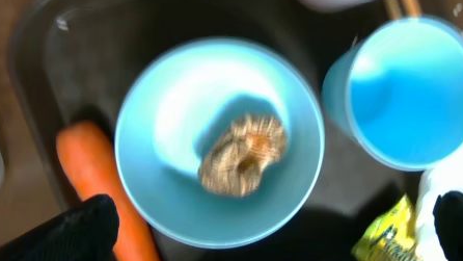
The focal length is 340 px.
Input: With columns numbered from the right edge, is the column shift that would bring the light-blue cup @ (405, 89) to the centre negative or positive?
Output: Positive.
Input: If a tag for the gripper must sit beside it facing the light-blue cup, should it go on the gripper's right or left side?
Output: Right.
